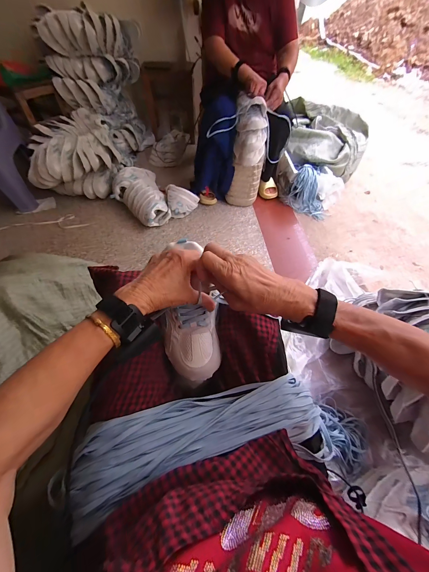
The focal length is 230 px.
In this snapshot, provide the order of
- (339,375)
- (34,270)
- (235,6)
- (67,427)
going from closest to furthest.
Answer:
(67,427), (34,270), (339,375), (235,6)

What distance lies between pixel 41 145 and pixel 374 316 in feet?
5.08

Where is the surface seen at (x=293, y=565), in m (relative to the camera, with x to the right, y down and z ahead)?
(0.059, 0.208, 0.173)

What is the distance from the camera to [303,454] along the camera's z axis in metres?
0.33

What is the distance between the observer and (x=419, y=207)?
1.38 m

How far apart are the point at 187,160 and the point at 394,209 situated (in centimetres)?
132.4

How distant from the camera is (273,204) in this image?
128.5 centimetres

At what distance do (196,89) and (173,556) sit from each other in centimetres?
193.3

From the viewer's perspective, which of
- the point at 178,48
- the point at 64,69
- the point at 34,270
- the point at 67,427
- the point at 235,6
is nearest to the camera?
the point at 67,427

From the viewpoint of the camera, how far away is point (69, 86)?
1243 millimetres

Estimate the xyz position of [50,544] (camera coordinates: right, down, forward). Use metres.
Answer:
(-0.279, 0.441, 0.396)

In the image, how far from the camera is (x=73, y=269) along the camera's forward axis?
74.6 centimetres

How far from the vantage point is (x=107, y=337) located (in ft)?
0.86

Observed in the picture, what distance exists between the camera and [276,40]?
3.242 feet

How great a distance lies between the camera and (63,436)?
1.537 ft

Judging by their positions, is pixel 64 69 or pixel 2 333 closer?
pixel 2 333

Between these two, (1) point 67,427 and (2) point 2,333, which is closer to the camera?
(1) point 67,427

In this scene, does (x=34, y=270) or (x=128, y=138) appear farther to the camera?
(x=128, y=138)

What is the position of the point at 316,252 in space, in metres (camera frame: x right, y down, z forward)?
(0.502, -0.165, 1.142)

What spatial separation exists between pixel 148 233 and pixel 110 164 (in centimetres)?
43.3

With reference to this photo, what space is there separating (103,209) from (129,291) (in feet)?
3.89

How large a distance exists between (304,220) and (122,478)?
1.30 m

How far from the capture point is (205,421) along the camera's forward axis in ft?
1.07
